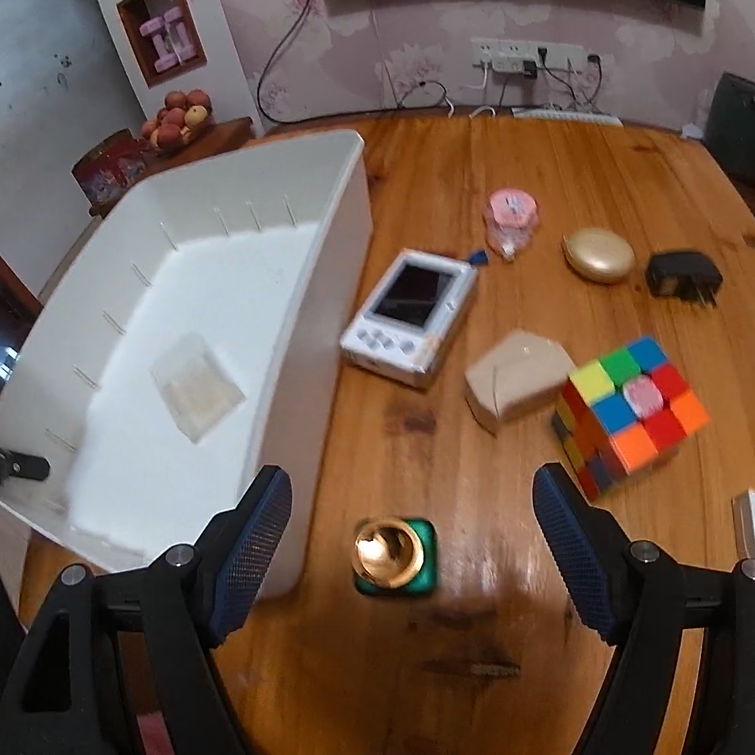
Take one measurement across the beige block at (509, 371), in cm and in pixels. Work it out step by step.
Real size ≈ 4.3 cm
Opposite edges: (491, 349), (539, 407)
Apparent size = sqrt((539 - 491)^2 + (407 - 349)^2) = 75 px
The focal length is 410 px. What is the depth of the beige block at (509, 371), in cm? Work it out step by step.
Distance = focal length * real size / apparent size = 410 * 4.3 / 75 = 23.5 cm
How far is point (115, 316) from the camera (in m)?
0.30
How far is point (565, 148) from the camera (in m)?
0.40
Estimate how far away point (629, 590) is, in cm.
6.4
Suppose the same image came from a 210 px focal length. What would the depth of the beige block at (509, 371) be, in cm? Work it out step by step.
Distance = focal length * real size / apparent size = 210 * 4.3 / 75 = 12.0 cm
